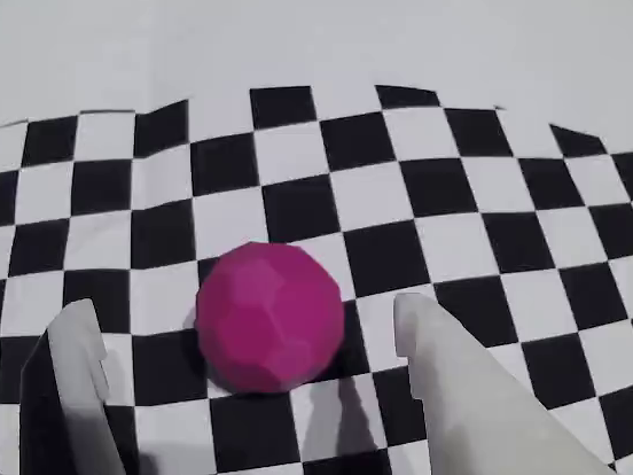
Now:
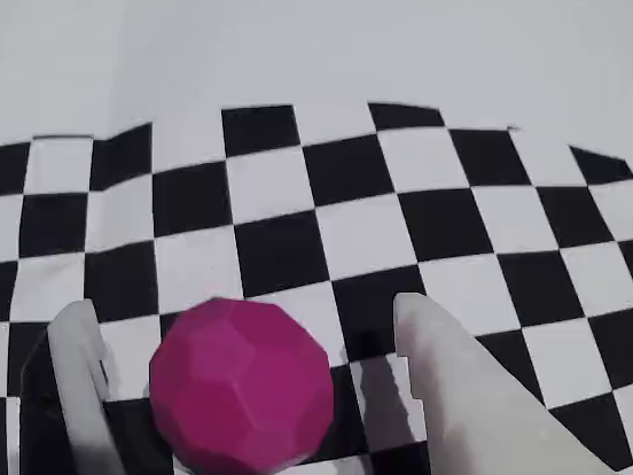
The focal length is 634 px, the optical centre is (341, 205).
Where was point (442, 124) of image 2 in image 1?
[438, 104]
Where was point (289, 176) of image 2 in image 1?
[307, 145]
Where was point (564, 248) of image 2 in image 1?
[540, 210]
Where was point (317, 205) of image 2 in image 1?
[331, 170]
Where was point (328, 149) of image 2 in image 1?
[341, 124]
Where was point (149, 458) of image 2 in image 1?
[188, 381]
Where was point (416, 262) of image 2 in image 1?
[413, 217]
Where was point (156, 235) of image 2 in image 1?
[194, 195]
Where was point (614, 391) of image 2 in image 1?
[579, 332]
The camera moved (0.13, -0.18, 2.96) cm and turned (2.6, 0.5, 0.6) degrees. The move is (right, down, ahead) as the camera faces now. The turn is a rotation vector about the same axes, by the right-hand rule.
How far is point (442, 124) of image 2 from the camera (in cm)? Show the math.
Same point in image 1: (438, 104)
Lens distortion: small
Corrected for the turn = (438, 104) rotated by (-2.6, -0.5, -0.6) degrees = (431, 132)
Parallax in x = 431 − 442 = -11 px
Pixels from centre = 431 − 341 = 90 px
Depth = (focal length × move right − pixels from centre × move ahead) / parallax = (634 × 0.13 − 90 × 2.96) / (-11) = (82.42 − 266.4) / (-11) = -183.98 / (-11) = 16.7 cm
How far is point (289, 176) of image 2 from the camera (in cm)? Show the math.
Same point in image 1: (307, 145)
Lens distortion: small
Corrected for the turn = (307, 145) rotated by (-2.6, -0.5, -0.6) degrees = (301, 174)
Parallax in x = 301 − 289 = 12 px
Pixels from centre = 301 − 341 = -40 px
Depth = (focal length × move right − pixels from centre × move ahead) / parallax = (634 × 0.13 − (-40) × 2.96) / 12 = (82.42 − (-118.4)) / 12 = 200.82 / 12 = 16.7 cm
